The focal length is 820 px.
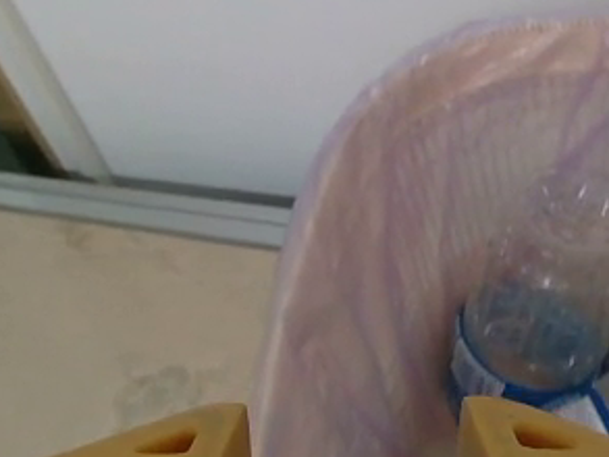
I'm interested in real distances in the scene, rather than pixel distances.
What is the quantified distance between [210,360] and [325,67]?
0.787 feet

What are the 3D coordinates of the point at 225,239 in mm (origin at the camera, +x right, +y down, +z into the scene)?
(-65, 8, 696)

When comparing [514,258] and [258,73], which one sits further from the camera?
[258,73]

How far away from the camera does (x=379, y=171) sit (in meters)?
0.298

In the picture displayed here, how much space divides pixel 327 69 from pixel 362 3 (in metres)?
0.079

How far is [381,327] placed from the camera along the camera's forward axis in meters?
0.309

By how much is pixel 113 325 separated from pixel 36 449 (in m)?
0.107

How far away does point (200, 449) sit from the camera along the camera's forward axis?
8.1 cm

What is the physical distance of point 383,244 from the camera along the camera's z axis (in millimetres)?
306

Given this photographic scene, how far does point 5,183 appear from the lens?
0.823 m

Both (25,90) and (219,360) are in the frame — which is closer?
(219,360)

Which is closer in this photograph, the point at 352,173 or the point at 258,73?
the point at 352,173

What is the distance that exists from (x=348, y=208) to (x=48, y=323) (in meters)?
0.467

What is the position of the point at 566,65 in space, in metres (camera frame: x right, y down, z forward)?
(0.101, -0.063, 0.307)

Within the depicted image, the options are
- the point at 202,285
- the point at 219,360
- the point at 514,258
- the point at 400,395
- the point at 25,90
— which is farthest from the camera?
the point at 25,90

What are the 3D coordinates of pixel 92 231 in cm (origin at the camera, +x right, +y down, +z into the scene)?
(-18.8, 0.1, 74.4)

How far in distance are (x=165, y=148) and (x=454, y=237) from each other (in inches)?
19.95

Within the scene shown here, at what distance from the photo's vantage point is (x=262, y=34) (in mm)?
641

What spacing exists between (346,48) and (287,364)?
42.4cm

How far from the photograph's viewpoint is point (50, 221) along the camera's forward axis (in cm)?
76.9

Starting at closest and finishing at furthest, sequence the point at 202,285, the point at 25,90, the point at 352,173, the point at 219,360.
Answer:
the point at 352,173 → the point at 219,360 → the point at 202,285 → the point at 25,90

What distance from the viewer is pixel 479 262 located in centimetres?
37.7

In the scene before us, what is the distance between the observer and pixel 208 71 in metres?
0.700
